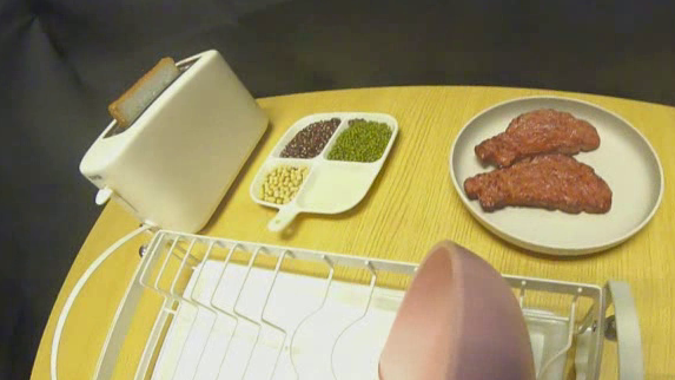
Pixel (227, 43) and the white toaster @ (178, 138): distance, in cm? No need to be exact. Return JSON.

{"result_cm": 27}

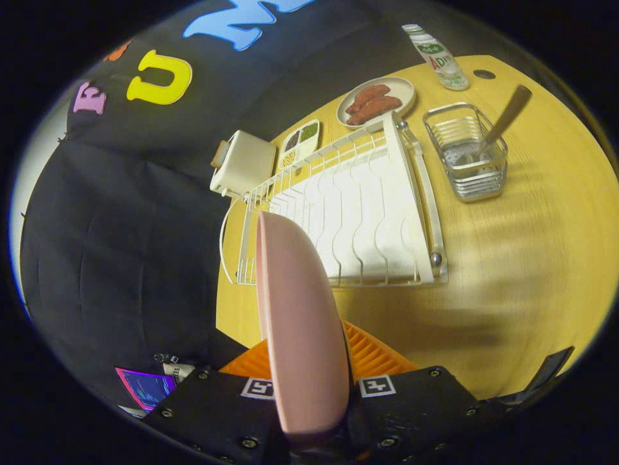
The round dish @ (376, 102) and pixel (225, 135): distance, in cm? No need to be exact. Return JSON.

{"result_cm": 61}

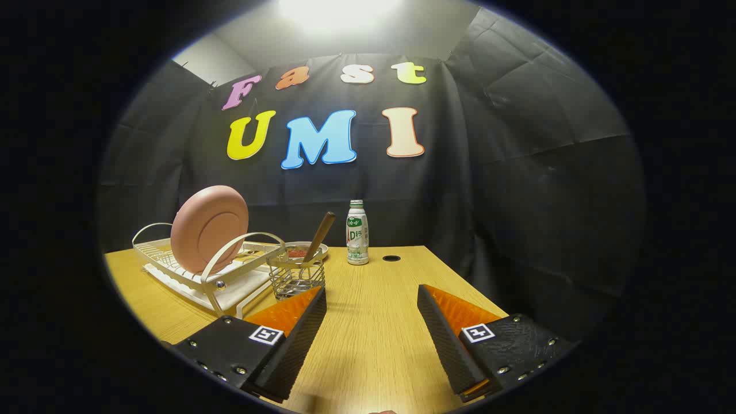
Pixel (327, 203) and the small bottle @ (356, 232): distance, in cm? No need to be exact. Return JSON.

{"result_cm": 31}

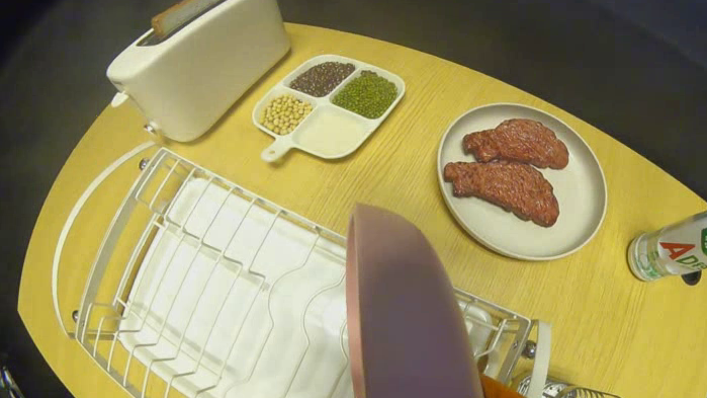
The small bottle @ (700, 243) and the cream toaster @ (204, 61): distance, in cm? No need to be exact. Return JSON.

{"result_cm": 55}

